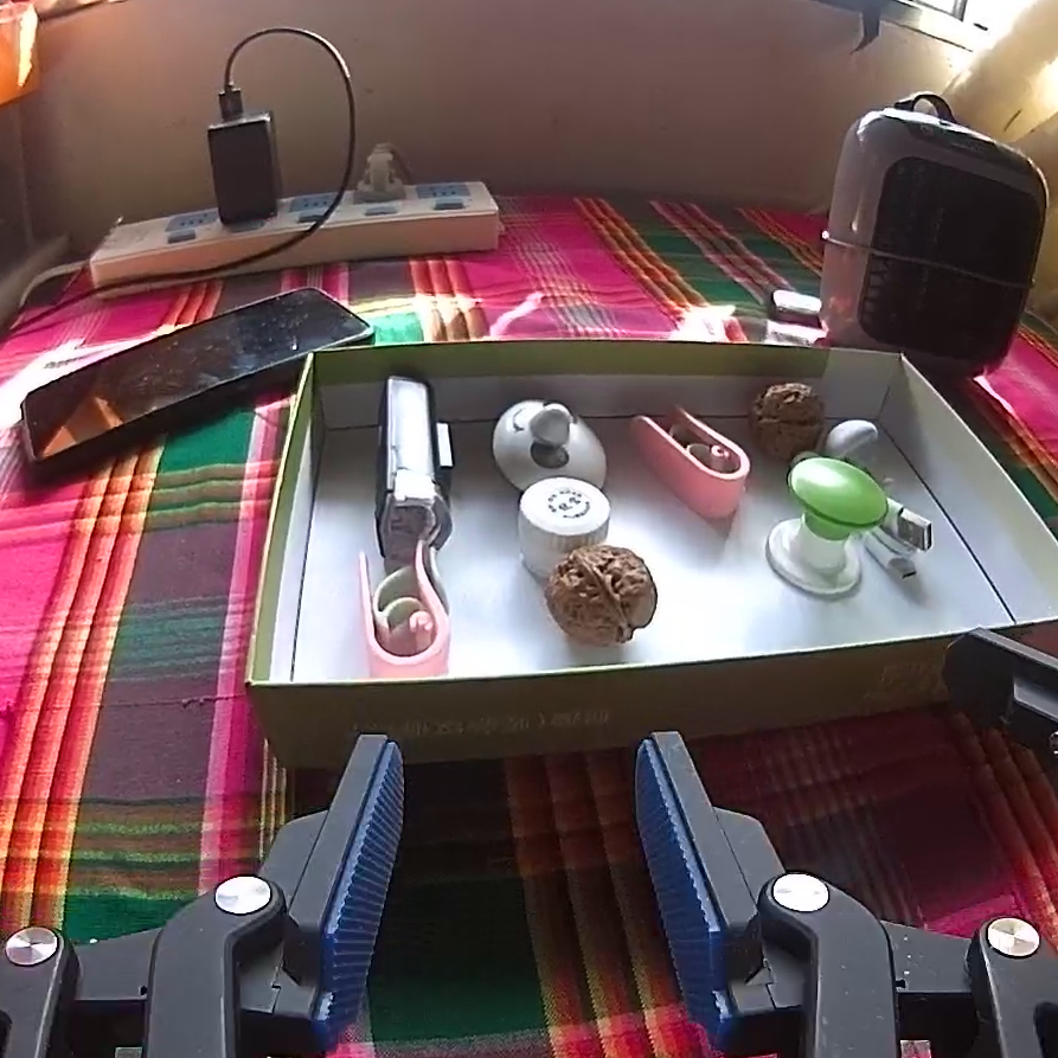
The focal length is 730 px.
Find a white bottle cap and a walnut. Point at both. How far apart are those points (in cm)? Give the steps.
White bottle cap: pixel (559, 514), depth ~ 21.0 cm
Walnut: pixel (598, 594), depth ~ 18.5 cm
Difference across the image ~ 2.4 cm
Depth difference = 21.0 - 18.5 = 2.5 cm
Distance = sqrt(difference across the image**2 + depth difference**2) = sqrt(2.4**2 + 2.5**2) = 3.5 cm
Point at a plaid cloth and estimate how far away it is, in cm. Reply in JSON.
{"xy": [13, 733], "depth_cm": 16.9}
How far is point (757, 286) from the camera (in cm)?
40.2
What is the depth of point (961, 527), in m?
0.239
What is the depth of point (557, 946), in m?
0.144
